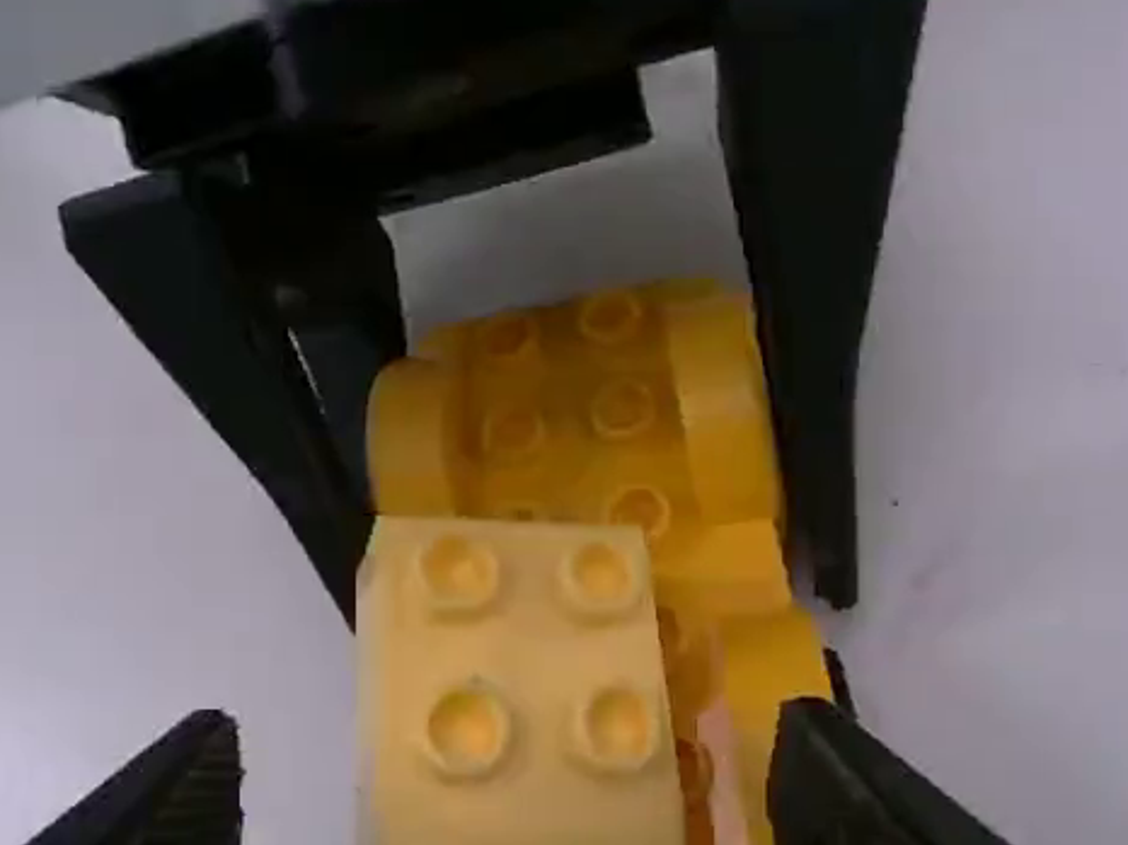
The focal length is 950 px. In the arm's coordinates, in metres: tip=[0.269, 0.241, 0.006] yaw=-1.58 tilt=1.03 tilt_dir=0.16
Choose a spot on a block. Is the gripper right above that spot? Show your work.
Block: pixel (519, 756)
Going straight down, the gripper lands at: (511, 758)
Gap right in the image ≈ 0.002 m
Gap up in the image ≈ 0.000 m
Image right, in the arm's axes = (cos(yaw), sin(yaw)) = (cos(-1.58), sin(-1.58)) = (-0.009, -1.000)
Image up, in the arm's axes = (-sin(yaw), cos(yaw)) = (1.000, -0.009)
Move = gap right × image right + gap up × image up = 0.002 × (-0.009, -1.000) + 0.000 × (1.000, -0.009) = (0.000, -0.002) m
New position = tip + move = (0.269, 0.241) + (0.000, -0.002) = (0.269, 0.239) m
Length of the move = √(0.000² + (-0.002)²) = 0.002 m
Lined up (within 0.02 m)? 0.002 < 0.02, so yes
